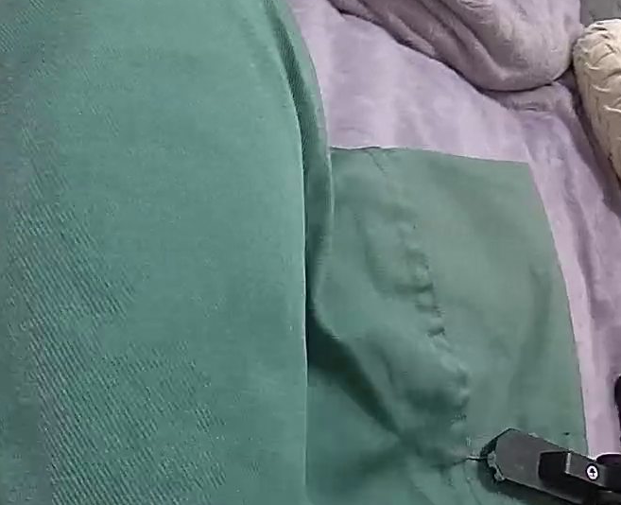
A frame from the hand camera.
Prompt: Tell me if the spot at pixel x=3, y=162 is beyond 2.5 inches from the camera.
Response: yep

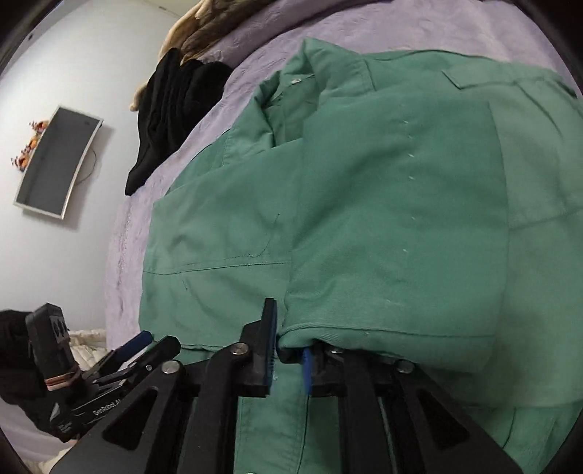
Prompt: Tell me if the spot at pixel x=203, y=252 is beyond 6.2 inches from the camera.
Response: yep

